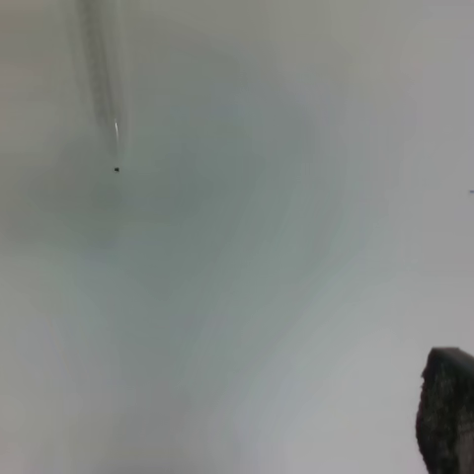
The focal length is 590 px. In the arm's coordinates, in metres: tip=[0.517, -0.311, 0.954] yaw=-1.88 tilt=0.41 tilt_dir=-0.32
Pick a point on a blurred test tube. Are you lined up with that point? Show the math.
Blurred test tube: at (102, 84)
Where the gripper would land: (173, 302)
Offset right in the picture ≈ -0.041 m
Offset up in the picture ≈ 0.129 m
Picture right, in the arm's axes = (cos(yaw), sin(yaw)) = (cos(-1.88), sin(-1.88)) = (-0.304, -0.953)
Picture up, in the arm's axes = (-sin(yaw), cos(yaw)) = (0.953, -0.304)
Move = offset right × picture right + offset up × picture up = -0.041 × (-0.304, -0.953) + 0.129 × (0.953, -0.304) = (0.135, 0.000) m
New position = tip + move = (0.517, -0.311) + (0.135, 0.000) = (0.652, -0.311) m
Distance to move = √(0.135² + 0.000²) = 0.135 m
Lined up (within 0.02 m)? 0.135 ≥ 0.02, so no
